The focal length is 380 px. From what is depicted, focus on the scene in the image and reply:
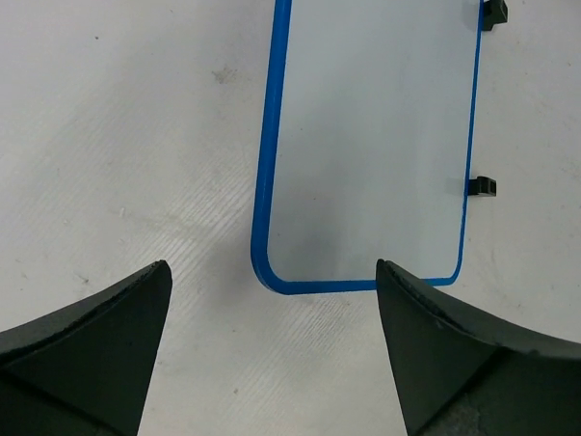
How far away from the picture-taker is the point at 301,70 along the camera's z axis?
0.17m

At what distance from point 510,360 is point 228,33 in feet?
1.02

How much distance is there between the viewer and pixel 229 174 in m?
0.30

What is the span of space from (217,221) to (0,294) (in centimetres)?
17.0

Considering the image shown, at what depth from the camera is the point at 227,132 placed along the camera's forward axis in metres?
0.30

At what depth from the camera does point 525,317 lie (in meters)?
0.33

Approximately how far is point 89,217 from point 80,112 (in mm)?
81

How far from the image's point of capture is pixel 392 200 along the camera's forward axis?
0.778ft

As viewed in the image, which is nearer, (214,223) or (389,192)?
(389,192)

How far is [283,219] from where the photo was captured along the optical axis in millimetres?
162

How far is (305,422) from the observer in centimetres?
30.0

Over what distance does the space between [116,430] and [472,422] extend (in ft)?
0.29

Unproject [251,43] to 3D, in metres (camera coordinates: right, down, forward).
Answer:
(-0.031, -0.140, 0.308)

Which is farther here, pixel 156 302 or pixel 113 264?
pixel 113 264

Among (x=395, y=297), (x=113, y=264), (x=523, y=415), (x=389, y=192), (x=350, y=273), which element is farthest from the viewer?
(x=113, y=264)

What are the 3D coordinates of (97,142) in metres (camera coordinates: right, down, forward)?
(-0.149, -0.058, 0.290)

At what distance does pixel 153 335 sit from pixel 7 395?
0.07 m

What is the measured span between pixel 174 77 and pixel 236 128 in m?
0.06

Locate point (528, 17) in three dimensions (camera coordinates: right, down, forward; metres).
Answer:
(0.210, -0.177, 0.337)

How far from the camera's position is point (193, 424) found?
0.29m

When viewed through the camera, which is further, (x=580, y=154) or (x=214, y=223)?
(x=580, y=154)

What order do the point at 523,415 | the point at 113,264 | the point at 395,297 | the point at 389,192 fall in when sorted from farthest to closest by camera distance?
the point at 113,264 → the point at 389,192 → the point at 395,297 → the point at 523,415

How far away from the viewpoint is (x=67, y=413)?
79 mm
